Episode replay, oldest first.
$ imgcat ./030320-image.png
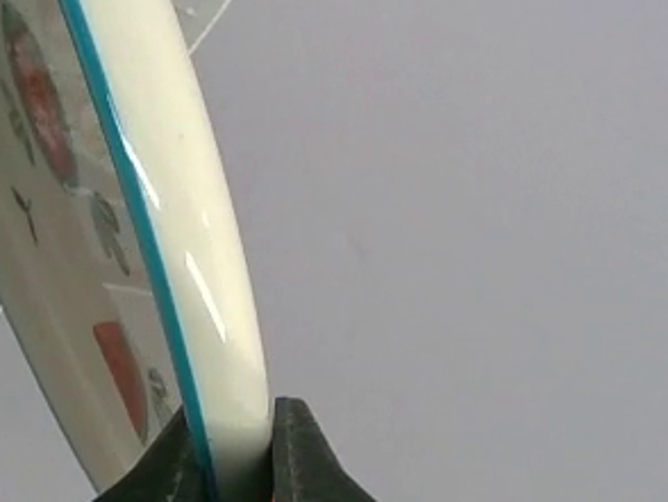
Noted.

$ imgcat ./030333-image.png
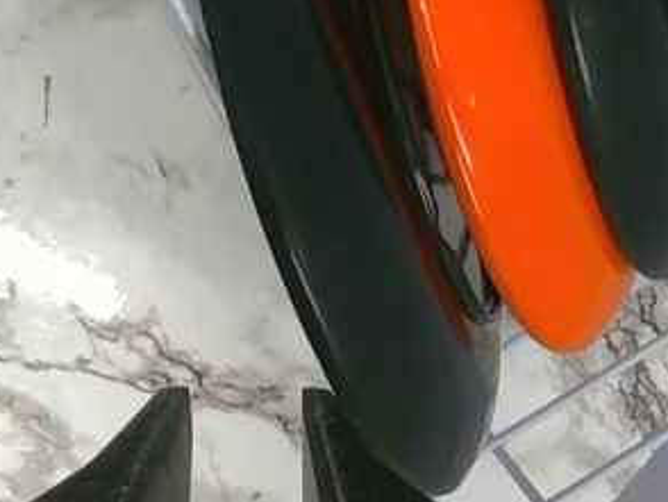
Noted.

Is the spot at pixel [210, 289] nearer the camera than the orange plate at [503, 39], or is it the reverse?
the orange plate at [503, 39]
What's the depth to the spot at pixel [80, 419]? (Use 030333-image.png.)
11.0 inches
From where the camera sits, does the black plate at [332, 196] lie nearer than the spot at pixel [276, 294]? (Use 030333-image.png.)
yes
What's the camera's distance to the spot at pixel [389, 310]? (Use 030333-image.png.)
5.7 inches
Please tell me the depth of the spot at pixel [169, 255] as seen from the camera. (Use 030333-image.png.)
10.6 inches
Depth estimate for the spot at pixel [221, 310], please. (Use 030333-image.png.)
11.1 inches
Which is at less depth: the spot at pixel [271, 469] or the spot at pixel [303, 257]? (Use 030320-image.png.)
the spot at pixel [271, 469]
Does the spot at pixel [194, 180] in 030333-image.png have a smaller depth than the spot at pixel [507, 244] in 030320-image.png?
yes
